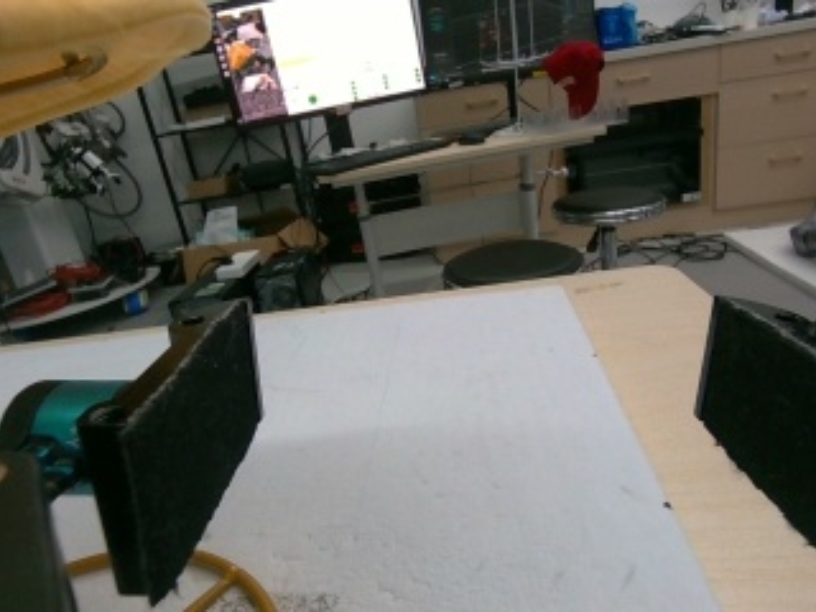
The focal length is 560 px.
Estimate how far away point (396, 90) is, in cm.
173.6
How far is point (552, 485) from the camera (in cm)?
22.6
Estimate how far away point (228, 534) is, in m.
0.23
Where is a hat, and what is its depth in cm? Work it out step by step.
Position in the image: (572, 65)
Opposite edges: (563, 43), (596, 101)
Apparent size = √((596 - 563)² + (101 - 43)²) = 67 px
Real size ≈ 18.5 cm
Depth = focal length · real size / apparent size = 560 · 18.5 / 67 = 154.6 cm
